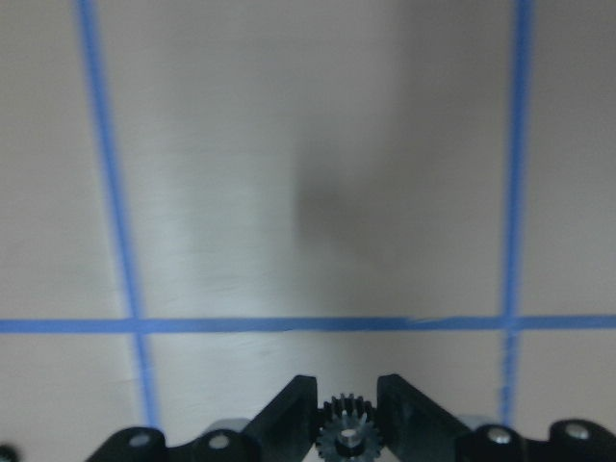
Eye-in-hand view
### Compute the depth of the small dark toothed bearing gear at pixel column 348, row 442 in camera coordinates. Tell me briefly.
Approximately 14.6cm.

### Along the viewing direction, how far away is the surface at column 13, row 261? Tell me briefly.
Somewhere near 27.8cm.

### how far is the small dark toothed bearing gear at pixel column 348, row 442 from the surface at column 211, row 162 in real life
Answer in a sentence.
It comes to 17.6cm.

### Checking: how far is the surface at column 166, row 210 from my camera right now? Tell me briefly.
Somewhere near 27.0cm.

